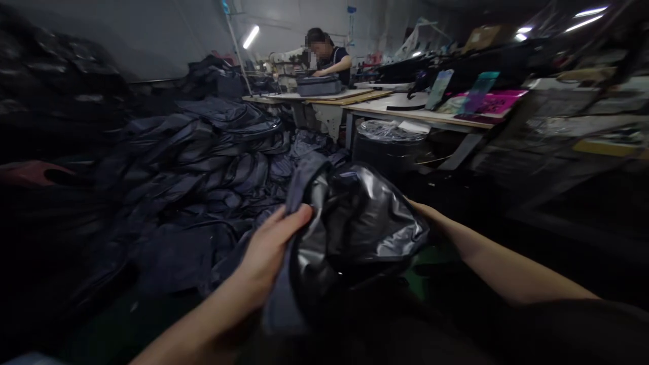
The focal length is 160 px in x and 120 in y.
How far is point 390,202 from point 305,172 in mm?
226

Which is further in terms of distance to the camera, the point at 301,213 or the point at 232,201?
the point at 232,201

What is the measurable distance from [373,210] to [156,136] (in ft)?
4.643

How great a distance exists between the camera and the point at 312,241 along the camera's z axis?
16.4cm

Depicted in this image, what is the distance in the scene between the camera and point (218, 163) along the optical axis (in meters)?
1.105

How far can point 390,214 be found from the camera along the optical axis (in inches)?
13.24

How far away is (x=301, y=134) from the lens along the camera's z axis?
4.286 feet

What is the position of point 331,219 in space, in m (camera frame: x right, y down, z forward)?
(0.006, 0.109, 0.382)

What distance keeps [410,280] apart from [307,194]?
0.969m

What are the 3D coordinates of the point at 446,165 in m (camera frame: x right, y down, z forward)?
(0.656, -0.142, 0.894)

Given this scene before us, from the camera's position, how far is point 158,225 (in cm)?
101.8

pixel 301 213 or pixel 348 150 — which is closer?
pixel 301 213

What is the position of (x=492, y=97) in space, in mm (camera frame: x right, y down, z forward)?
(752, -529, 734)

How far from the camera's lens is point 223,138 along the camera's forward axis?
106.1cm

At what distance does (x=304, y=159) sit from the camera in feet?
0.745

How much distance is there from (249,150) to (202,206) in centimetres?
59.0

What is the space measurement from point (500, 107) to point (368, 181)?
2.828 ft

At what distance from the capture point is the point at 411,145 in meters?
0.823

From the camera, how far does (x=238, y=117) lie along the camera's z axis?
3.722ft

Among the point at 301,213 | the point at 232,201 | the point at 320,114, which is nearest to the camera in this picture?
the point at 301,213

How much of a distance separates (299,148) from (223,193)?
0.664m

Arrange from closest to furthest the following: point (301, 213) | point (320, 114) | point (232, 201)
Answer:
point (301, 213)
point (232, 201)
point (320, 114)
